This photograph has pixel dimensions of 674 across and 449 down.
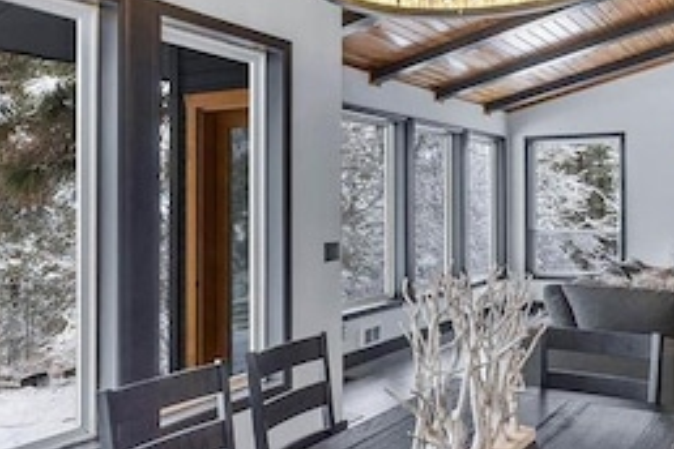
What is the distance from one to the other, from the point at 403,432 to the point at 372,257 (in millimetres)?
4930

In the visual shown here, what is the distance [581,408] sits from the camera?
7.65ft

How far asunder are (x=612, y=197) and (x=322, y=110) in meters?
5.75

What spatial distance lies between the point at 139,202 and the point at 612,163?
7031 millimetres

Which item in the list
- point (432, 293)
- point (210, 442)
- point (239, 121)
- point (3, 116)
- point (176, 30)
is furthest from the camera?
point (239, 121)

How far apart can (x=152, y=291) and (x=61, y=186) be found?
547mm

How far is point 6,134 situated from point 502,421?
2.05 meters

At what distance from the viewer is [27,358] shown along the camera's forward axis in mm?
2879

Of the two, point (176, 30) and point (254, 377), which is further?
point (176, 30)

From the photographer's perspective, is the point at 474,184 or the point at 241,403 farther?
the point at 474,184

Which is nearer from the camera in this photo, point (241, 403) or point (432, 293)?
point (432, 293)

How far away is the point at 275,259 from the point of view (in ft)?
12.6

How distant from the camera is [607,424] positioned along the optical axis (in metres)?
2.17

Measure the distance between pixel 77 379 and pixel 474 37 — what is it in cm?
415

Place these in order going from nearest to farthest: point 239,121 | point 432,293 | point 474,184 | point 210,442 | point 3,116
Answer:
point 432,293, point 210,442, point 3,116, point 239,121, point 474,184

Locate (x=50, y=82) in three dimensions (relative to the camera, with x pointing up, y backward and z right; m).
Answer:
(0.56, -2.91, -1.10)

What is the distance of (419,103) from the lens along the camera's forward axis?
291 inches

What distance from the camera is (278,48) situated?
378cm

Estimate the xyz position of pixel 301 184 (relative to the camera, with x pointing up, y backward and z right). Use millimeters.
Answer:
(220, -3937, -177)

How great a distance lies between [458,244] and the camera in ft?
26.9

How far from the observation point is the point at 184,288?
14.0 feet

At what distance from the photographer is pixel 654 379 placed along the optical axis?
7.97 feet

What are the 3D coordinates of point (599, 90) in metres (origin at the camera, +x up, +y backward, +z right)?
(1.62, -8.74, 3.16)
